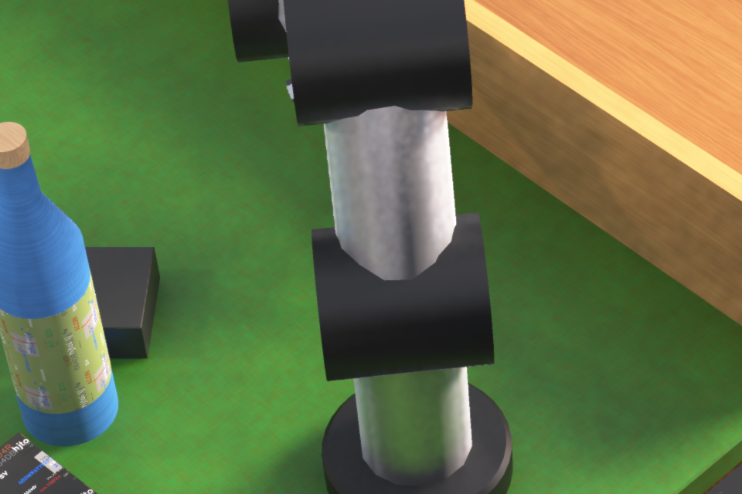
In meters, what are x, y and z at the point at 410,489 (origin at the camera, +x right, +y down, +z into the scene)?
(0.029, 0.180, 2.001)

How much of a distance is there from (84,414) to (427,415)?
0.292 m

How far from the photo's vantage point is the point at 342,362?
1.874 metres

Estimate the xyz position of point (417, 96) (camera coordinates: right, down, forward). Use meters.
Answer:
(0.031, -0.100, 1.795)

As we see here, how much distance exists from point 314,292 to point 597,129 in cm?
26.5

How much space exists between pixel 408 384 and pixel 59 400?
299 mm

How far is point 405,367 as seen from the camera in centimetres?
188.8

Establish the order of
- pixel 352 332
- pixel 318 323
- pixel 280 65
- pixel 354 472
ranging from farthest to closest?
pixel 280 65, pixel 318 323, pixel 354 472, pixel 352 332

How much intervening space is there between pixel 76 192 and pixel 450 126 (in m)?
0.322

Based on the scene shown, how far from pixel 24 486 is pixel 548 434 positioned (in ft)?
1.313

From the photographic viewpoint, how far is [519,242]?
2.210 meters

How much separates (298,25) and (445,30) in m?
0.096

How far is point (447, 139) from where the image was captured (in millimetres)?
1853

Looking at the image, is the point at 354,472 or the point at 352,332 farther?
the point at 354,472

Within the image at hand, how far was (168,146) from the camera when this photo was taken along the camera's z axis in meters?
2.315

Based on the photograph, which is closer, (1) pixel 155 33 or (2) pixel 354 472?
(2) pixel 354 472

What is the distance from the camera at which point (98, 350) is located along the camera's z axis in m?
2.051

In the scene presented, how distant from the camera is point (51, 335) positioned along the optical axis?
2.003 m

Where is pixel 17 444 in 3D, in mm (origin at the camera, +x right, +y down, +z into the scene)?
(-264, 148, 2023)

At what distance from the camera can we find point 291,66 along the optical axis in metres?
1.774

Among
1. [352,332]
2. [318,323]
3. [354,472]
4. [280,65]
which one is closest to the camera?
[352,332]

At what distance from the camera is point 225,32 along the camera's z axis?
2408 millimetres
